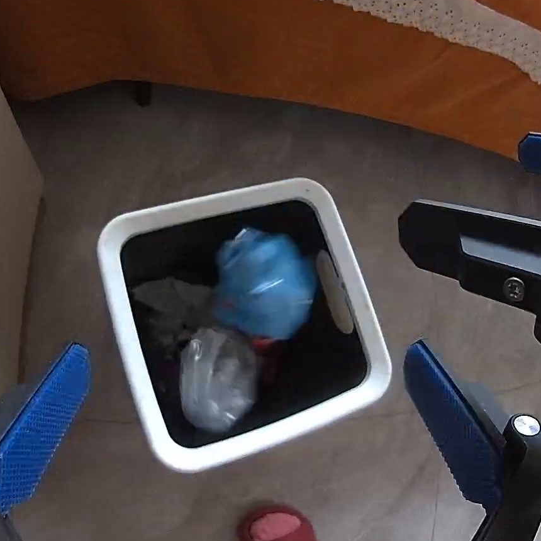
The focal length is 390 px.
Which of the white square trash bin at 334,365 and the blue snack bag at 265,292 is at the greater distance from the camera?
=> The white square trash bin
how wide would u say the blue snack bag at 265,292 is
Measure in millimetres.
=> 84 mm
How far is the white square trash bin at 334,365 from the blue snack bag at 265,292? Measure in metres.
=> 0.121 m
